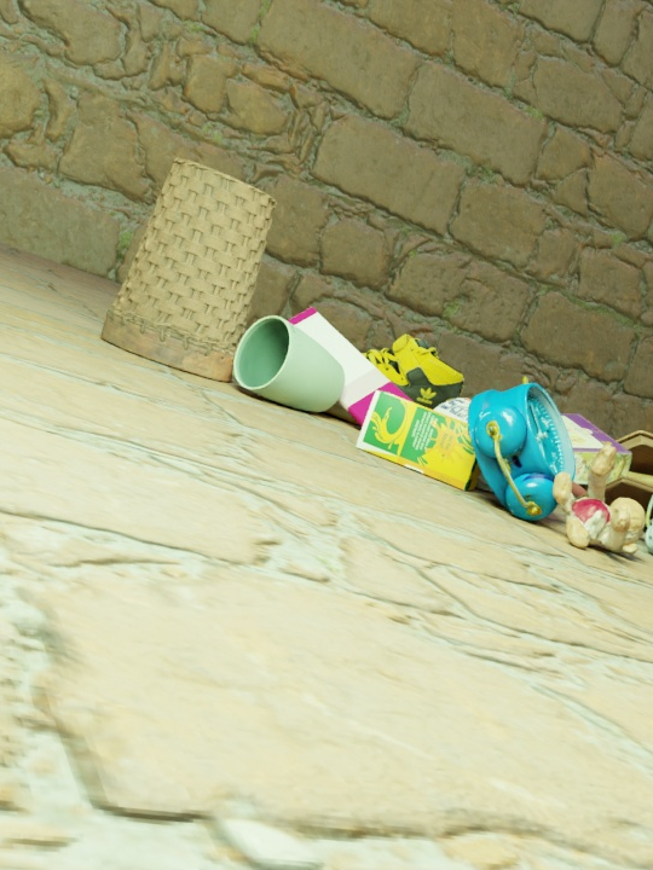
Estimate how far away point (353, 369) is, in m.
1.273
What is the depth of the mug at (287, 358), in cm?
121.5
